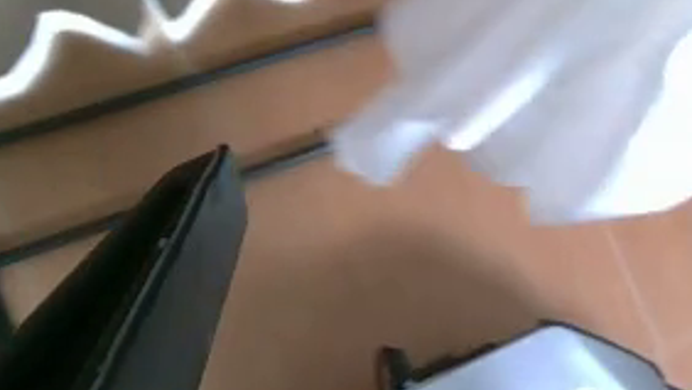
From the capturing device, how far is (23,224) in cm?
118.8

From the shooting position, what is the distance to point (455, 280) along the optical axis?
1.242m

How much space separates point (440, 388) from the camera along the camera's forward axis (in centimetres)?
94.4

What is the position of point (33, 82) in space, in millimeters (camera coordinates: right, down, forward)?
(-437, -162, 1239)

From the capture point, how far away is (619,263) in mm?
1279

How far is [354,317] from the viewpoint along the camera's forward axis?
1211 mm

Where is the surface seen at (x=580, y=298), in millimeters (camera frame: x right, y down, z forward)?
(379, 166, 1256)

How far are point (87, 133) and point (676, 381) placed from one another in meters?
0.979

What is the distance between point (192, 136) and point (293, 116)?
5.93 inches

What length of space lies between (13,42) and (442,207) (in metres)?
0.650

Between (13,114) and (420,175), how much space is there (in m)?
0.589

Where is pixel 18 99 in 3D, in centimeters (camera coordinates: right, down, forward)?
(-45.4, -13.6, 123.0)

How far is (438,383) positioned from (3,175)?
0.676 metres

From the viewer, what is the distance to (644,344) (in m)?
1.248

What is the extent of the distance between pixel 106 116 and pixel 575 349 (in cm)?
74.5

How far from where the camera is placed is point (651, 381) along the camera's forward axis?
976mm

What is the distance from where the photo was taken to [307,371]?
46.58 inches

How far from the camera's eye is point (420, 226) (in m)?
1.258
